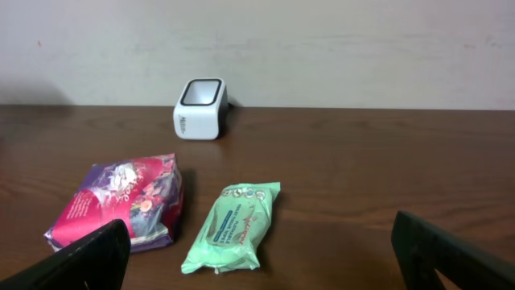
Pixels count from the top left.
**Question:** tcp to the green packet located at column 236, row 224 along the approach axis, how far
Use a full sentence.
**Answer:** Projected onto the approach axis, the distance from the fingertips to the green packet located at column 236, row 224 comes to 147 millimeters.

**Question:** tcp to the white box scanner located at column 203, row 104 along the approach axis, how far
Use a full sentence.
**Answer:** Projected onto the approach axis, the distance from the fingertips to the white box scanner located at column 203, row 104 comes to 396 millimeters.

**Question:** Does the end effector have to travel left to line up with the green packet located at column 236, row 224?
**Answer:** Yes.

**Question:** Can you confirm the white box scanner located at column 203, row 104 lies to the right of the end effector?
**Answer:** No.

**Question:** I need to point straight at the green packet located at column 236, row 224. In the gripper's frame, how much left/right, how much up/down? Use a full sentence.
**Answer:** It's 20 millimeters left and 124 millimeters down in the gripper's frame.

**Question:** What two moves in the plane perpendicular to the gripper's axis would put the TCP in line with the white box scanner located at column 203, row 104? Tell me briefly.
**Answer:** It's 99 millimeters left and 62 millimeters down.

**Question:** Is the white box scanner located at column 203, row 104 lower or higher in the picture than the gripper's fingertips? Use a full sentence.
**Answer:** The white box scanner located at column 203, row 104 is higher in the picture.

